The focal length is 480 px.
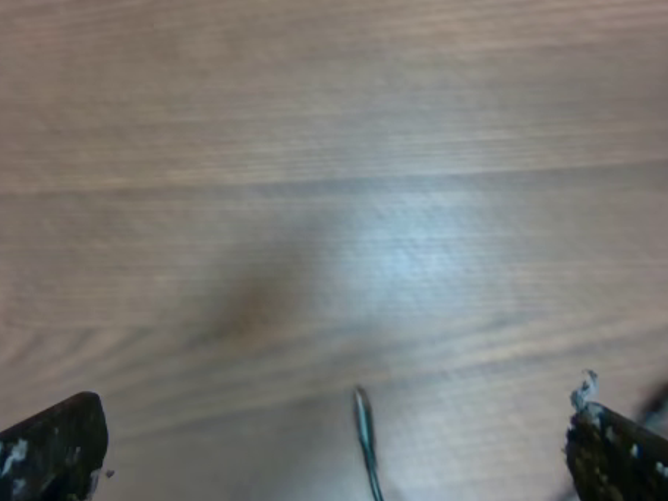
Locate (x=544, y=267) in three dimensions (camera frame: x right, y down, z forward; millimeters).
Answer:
(135, 11, 302)

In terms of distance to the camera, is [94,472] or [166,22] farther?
[166,22]

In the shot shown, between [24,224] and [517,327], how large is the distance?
322 mm

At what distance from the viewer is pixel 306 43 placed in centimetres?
31.4

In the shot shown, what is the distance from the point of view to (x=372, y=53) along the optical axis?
31.4 centimetres

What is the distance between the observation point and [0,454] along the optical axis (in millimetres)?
68

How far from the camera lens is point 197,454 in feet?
0.966

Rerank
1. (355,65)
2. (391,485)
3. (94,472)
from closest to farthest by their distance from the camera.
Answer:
(94,472) → (391,485) → (355,65)

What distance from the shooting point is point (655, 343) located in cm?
29.7

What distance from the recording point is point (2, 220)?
307 millimetres

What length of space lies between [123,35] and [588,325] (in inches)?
14.02

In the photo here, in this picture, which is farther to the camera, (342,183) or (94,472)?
(342,183)

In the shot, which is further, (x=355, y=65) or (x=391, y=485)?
(x=355, y=65)

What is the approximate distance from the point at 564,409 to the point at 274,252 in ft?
0.683

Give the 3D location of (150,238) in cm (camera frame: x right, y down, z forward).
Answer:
(-11.7, -0.8, 30.5)

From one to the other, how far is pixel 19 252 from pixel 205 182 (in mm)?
127

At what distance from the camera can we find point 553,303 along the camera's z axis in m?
0.300

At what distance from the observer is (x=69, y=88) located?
0.313 m

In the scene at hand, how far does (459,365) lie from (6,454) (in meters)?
0.265

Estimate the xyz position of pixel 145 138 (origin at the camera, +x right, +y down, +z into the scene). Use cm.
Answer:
(-12.2, -7.3, 31.0)

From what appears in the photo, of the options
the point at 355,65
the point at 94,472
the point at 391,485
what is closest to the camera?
the point at 94,472

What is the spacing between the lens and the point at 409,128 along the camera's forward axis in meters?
0.309

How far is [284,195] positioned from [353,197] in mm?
44
